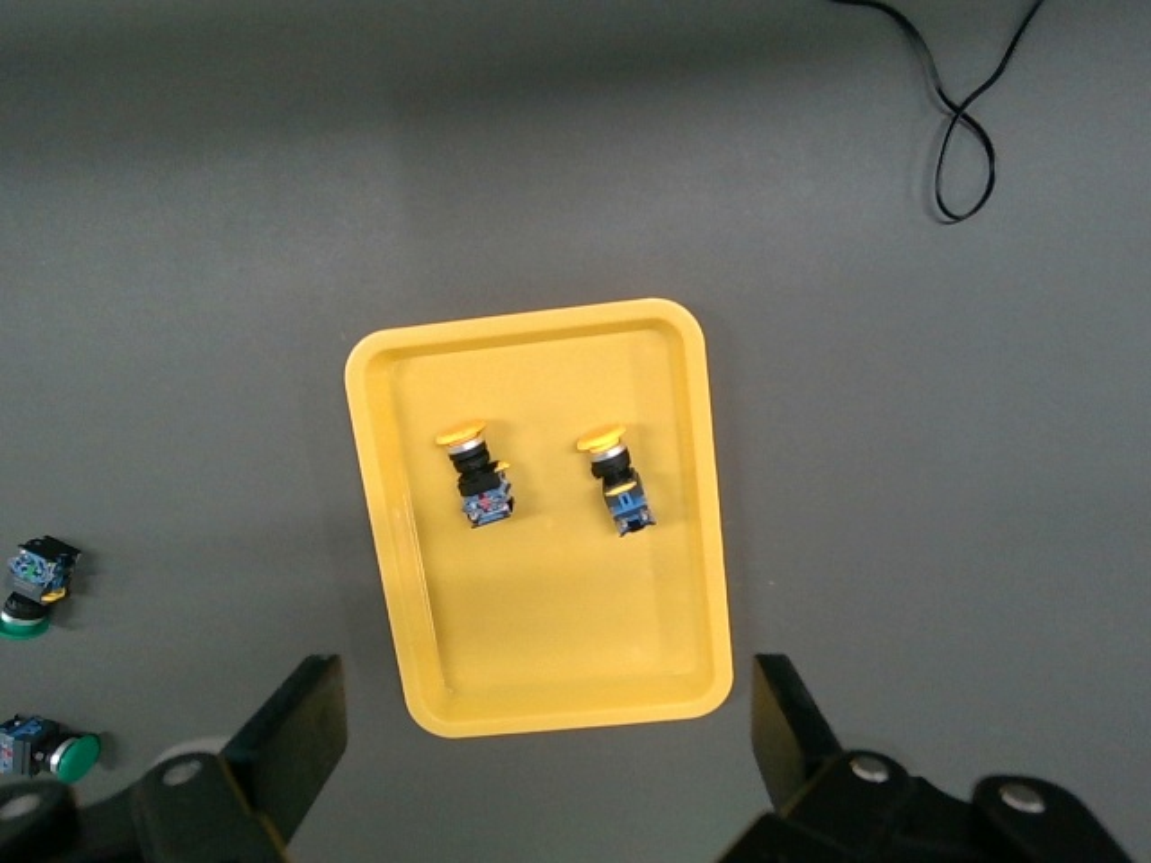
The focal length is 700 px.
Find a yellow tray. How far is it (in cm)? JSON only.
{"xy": [542, 621], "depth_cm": 57.8}
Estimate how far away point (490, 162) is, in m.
0.51
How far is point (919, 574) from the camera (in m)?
0.56
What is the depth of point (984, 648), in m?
0.57
